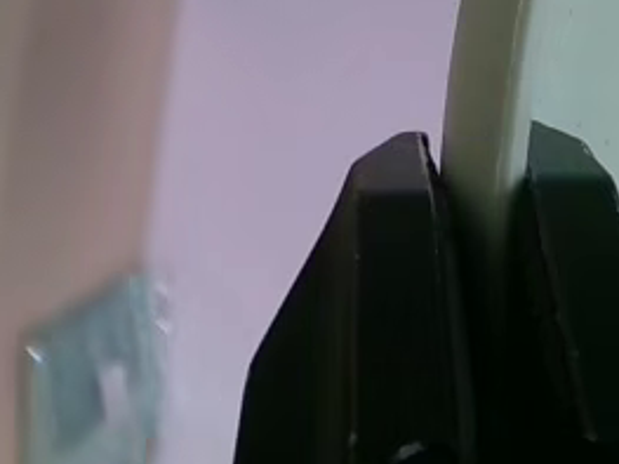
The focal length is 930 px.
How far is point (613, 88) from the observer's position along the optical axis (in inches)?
4.64

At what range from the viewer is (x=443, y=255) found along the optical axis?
7.3 cm

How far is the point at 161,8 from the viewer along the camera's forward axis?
57.5 centimetres

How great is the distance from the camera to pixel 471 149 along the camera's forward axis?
0.259 ft

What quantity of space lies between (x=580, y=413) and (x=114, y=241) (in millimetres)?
509

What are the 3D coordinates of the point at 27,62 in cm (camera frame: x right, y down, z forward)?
(-12.5, -7.5, 41.1)

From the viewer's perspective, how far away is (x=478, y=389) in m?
0.077

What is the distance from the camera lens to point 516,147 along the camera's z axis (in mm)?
76

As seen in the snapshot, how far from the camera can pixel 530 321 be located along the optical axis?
0.231 ft

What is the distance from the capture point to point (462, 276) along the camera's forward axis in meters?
0.079

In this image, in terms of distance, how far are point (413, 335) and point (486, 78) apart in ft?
0.078

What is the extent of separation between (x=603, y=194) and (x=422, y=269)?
1.7cm

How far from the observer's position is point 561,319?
2.64 inches

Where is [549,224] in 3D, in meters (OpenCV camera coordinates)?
(0.019, -0.001, 0.073)

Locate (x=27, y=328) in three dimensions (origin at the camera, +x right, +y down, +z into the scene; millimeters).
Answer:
(-133, 44, 457)

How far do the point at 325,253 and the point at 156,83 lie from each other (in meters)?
0.528
